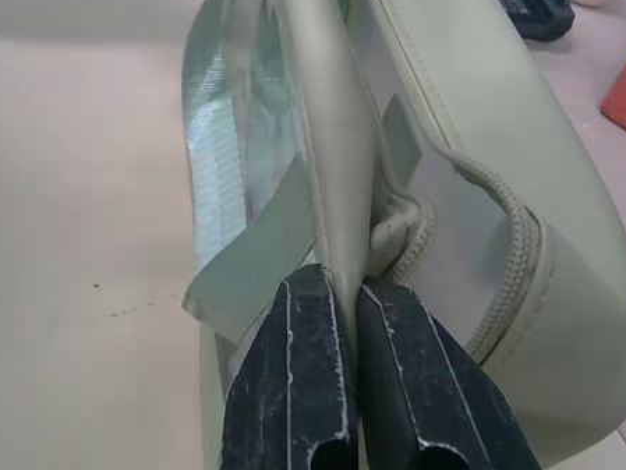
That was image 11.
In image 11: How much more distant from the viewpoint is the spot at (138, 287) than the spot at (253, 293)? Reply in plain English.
The difference in camera distance, the spot at (138, 287) minus the spot at (253, 293), is 11.2 cm.

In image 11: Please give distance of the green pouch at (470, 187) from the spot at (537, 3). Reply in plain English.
In the real scene, the green pouch at (470, 187) and the spot at (537, 3) are separated by 46.5 cm, point to point.

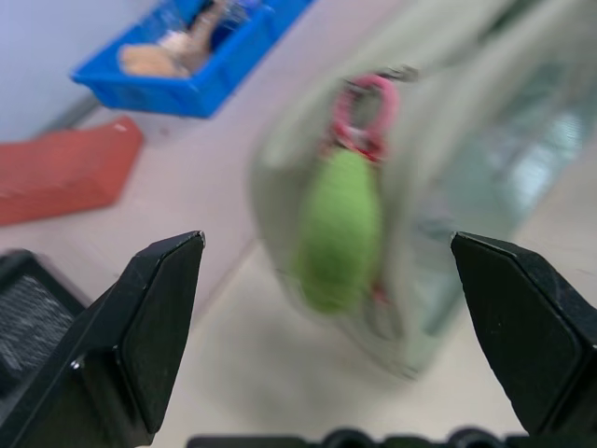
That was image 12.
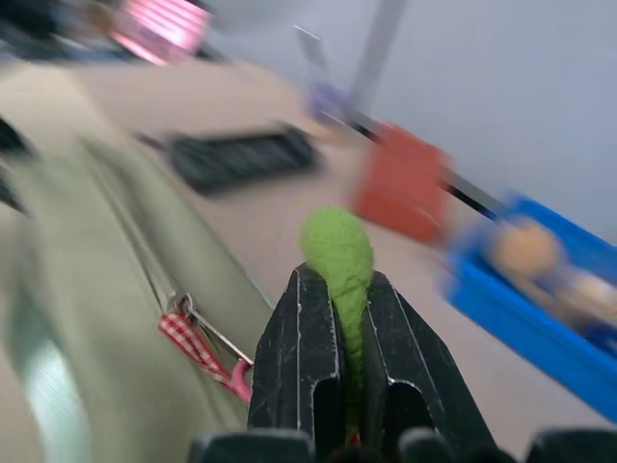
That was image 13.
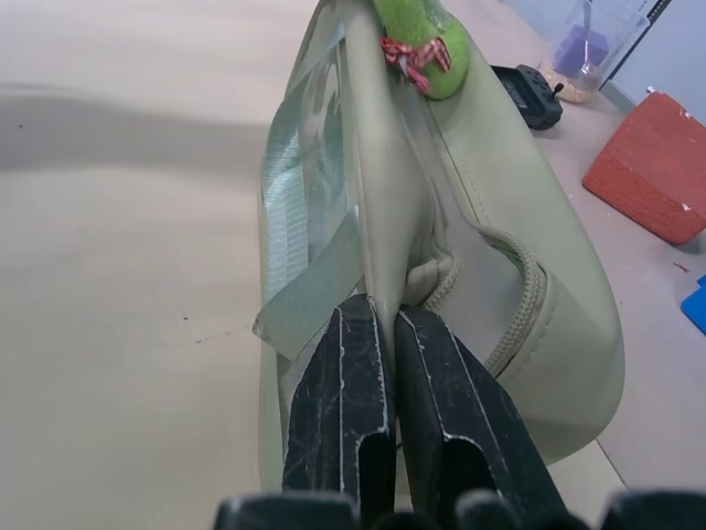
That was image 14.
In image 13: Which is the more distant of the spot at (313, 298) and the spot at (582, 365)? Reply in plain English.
Of the spot at (313, 298) and the spot at (582, 365), the one sitting further away is the spot at (582, 365).

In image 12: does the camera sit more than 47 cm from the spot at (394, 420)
No.

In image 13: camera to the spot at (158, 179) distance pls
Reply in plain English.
Along the camera's viewing axis, the spot at (158, 179) is 37.8 cm out.

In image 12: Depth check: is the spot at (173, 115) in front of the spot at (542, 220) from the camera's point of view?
No.

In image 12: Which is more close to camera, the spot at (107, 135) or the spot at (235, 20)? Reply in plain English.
Of the spot at (235, 20) and the spot at (107, 135), the one nearer the lens is the spot at (107, 135).

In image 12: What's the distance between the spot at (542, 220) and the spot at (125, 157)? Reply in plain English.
In the real scene, the spot at (542, 220) and the spot at (125, 157) are separated by 40.9 cm, point to point.

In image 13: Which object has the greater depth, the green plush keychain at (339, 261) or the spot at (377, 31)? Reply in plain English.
Seen from the camera, of the green plush keychain at (339, 261) and the spot at (377, 31) the further one is the spot at (377, 31).

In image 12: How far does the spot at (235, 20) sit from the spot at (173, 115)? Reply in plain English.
The spot at (173, 115) and the spot at (235, 20) are 16.6 cm apart.

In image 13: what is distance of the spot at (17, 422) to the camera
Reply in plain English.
The z-distance from the camera to the spot at (17, 422) is 22.7 cm.

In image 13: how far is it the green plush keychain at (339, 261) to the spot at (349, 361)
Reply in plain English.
Between the green plush keychain at (339, 261) and the spot at (349, 361), the distance is 2.1 cm.

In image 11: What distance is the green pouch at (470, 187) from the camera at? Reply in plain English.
The range from the camera to the green pouch at (470, 187) is 10.5 cm.

